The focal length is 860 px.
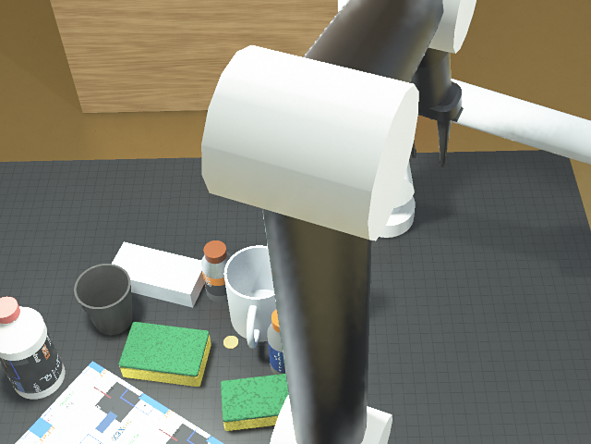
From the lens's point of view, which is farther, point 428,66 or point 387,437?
point 387,437

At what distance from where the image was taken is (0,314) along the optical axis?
1.012m

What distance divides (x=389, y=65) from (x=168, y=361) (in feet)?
2.122

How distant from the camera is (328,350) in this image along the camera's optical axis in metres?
0.674

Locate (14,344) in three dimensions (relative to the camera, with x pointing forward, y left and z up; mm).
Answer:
(1030, 335, -146)

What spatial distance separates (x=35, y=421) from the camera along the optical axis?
43.20 inches

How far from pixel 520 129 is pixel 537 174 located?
1.073 feet

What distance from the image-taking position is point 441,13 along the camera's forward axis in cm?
71.6

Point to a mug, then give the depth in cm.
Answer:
[250, 282], 119.7 cm

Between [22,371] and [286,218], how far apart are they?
643 mm

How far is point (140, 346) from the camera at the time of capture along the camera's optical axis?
1.127 meters

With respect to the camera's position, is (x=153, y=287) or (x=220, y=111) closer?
(x=220, y=111)

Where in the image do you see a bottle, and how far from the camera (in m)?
[25,349], 1.036 m

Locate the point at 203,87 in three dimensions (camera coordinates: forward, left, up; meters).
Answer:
(2.420, 0.258, 0.378)

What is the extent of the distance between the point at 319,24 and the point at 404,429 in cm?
141.7

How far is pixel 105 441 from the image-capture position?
107.6 centimetres

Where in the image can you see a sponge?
(165, 353)

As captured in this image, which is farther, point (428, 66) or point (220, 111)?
point (428, 66)

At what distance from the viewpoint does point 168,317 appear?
1.194m

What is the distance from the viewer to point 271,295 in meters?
1.091
